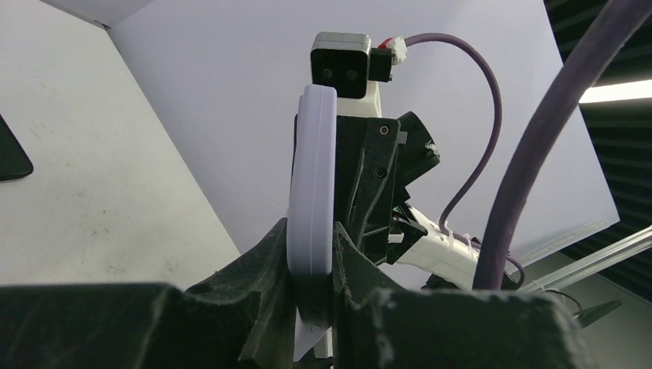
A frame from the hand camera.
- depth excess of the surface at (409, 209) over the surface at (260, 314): 0.324 m
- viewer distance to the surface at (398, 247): 0.366 m
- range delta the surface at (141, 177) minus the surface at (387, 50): 0.325 m
